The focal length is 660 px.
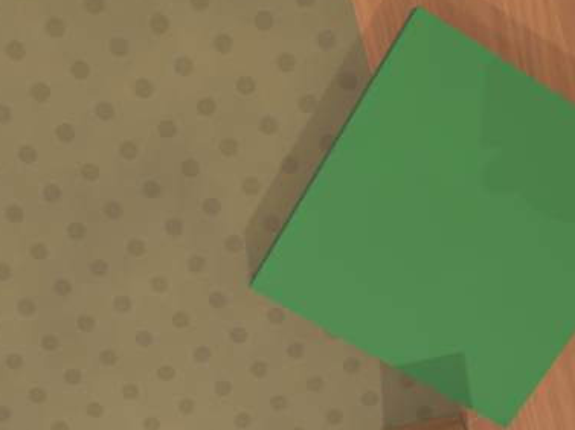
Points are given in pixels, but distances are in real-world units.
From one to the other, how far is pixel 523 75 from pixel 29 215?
6.60 inches

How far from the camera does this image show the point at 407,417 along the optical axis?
24.1 cm

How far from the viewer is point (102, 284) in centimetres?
22.7

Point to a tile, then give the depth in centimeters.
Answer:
(462, 221), 21.6 centimeters

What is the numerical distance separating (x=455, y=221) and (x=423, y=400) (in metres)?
0.070

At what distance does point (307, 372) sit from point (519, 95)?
119mm

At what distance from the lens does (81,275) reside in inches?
8.92

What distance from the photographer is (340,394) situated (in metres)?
0.238

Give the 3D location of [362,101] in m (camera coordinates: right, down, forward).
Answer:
(0.023, -0.036, 0.207)

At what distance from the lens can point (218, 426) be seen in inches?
9.43

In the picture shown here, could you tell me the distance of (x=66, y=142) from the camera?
0.217 m

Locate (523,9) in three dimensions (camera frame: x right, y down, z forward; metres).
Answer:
(0.076, -0.066, 0.212)

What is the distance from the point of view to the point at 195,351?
233 millimetres

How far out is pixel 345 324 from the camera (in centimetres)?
22.2

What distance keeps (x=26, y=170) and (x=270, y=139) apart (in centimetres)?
8.2
